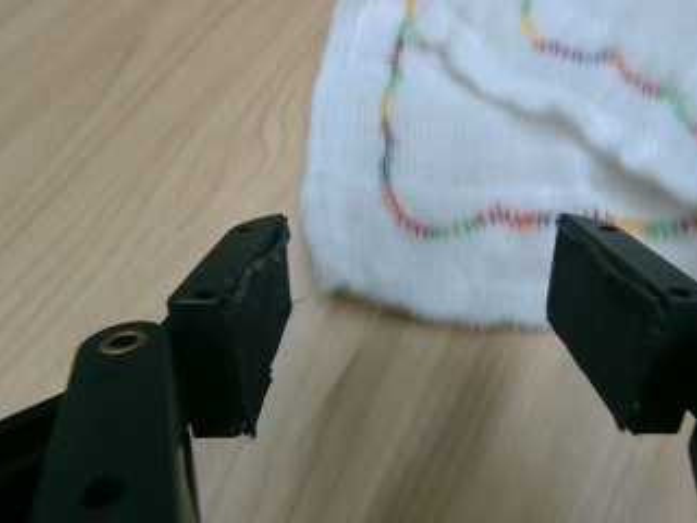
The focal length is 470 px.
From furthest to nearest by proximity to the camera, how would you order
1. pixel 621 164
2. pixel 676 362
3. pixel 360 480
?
pixel 621 164 → pixel 360 480 → pixel 676 362

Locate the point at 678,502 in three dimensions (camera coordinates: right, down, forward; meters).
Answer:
(0.078, 0.057, 0.104)

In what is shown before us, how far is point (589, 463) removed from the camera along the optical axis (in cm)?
11.0

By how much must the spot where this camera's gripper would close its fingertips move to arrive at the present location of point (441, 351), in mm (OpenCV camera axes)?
(5, 22, 16)

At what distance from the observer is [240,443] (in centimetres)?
12.2

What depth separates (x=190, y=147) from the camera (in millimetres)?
166

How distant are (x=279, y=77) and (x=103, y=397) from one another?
0.141m

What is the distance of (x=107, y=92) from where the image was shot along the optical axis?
181mm

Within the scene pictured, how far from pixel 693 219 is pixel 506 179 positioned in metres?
0.056

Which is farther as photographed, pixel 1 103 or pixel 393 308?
pixel 1 103

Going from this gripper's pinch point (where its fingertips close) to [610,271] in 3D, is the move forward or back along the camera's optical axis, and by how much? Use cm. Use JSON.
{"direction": "back", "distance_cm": 3.1}

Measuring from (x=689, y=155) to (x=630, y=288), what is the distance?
89 mm

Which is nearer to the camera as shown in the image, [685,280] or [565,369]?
[685,280]

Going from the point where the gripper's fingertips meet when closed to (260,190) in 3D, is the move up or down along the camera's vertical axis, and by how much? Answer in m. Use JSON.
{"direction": "up", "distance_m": 0.025}

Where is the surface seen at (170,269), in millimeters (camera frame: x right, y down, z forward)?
(-52, 2, 146)

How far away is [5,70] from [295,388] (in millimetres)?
170

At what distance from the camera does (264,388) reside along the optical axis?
89mm

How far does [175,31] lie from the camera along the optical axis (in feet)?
0.630

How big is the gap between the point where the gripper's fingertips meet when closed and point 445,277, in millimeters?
26

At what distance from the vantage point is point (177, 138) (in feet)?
0.550

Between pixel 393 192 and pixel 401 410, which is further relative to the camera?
pixel 393 192

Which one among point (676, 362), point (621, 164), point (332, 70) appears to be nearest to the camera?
point (676, 362)

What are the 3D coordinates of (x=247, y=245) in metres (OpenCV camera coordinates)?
(-0.019, -0.003, 0.092)

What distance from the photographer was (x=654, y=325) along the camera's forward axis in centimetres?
6.8

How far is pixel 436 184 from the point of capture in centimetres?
14.6

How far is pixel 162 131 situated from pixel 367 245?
0.279 ft
